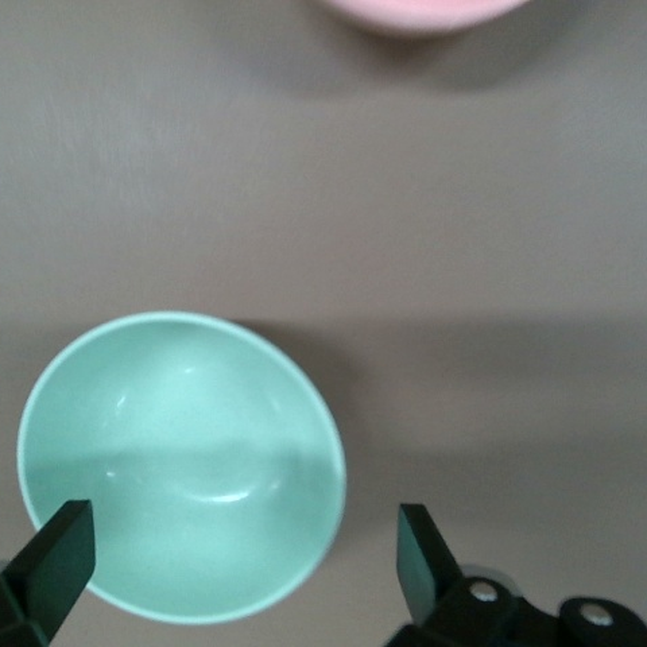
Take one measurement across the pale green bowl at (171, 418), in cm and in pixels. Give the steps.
Physical size ~ 13.3 cm
Edges: (75, 341), (292, 590)
Size in pixels = sqrt((292 - 75)**2 + (590 - 341)**2) = 330 px
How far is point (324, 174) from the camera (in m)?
0.237
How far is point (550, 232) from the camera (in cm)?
23.3
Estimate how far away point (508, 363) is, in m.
0.244
